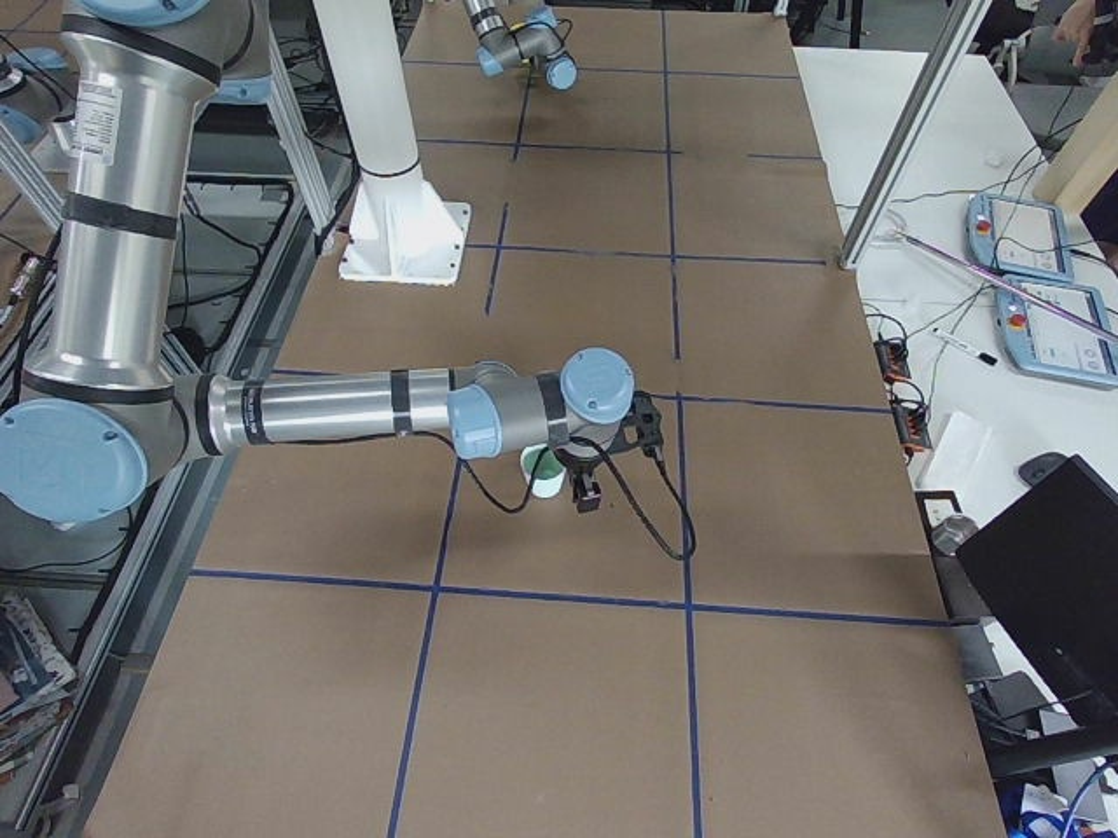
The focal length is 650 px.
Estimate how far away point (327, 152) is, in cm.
133.3
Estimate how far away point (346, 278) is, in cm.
141.4
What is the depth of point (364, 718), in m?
0.916
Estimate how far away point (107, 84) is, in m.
0.523
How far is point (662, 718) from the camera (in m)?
0.915
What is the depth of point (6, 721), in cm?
147.5
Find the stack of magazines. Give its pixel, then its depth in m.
(37, 680), 1.519 m
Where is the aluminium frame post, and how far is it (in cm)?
(907, 149), 118.5 cm
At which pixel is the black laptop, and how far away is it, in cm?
(1043, 575), 84.1 cm
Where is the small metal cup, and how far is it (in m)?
(951, 533), 1.088 m
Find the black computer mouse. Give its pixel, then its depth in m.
(1031, 472), 1.228 m
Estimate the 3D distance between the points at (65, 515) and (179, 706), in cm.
50.4
